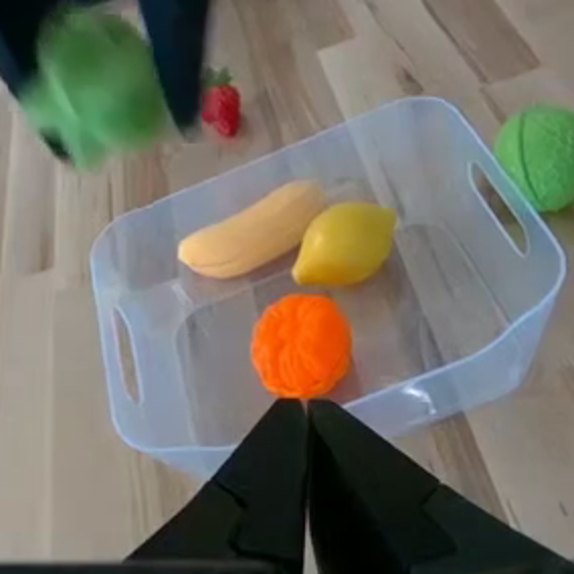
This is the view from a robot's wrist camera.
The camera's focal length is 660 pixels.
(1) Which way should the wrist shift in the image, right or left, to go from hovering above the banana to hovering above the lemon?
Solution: right
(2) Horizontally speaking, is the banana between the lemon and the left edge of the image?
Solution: yes
